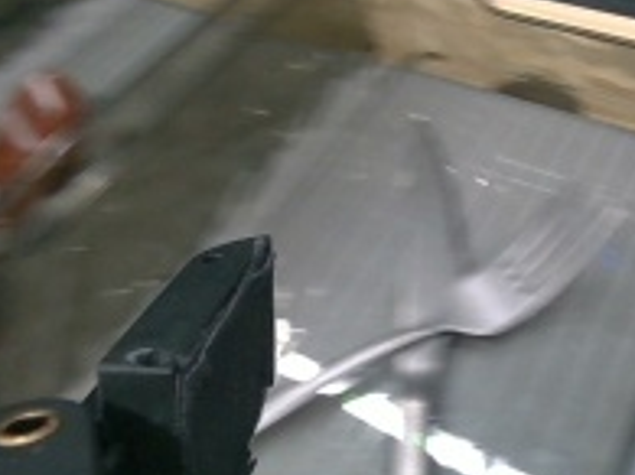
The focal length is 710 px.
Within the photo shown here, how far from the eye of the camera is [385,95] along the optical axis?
30.8 centimetres

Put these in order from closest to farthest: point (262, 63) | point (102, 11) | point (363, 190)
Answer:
point (262, 63) → point (363, 190) → point (102, 11)

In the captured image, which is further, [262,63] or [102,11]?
[102,11]

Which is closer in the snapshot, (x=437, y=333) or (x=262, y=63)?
(x=437, y=333)

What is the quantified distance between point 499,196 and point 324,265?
0.071m

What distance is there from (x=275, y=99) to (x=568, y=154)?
0.115 m

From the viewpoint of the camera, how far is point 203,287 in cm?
8.6

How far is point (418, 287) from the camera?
0.802ft

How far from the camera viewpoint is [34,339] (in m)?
0.222

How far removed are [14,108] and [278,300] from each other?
0.156 metres

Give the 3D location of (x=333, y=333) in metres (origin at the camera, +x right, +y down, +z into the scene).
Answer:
(0.006, 0.032, 0.240)

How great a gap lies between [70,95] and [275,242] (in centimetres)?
12.3

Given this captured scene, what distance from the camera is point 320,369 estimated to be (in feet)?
0.761

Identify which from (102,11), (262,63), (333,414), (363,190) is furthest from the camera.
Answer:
(102,11)

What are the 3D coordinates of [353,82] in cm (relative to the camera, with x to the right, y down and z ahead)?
(1.6, -6.5, 29.6)

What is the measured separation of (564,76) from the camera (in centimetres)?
28.0

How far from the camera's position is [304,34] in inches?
10.30

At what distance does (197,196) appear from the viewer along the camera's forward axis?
250mm

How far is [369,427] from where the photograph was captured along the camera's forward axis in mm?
217

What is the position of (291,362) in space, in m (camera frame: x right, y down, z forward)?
(-0.008, 0.041, 0.237)

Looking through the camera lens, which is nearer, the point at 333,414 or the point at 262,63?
the point at 333,414

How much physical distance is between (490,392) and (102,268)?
127 millimetres

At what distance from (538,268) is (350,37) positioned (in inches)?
4.71
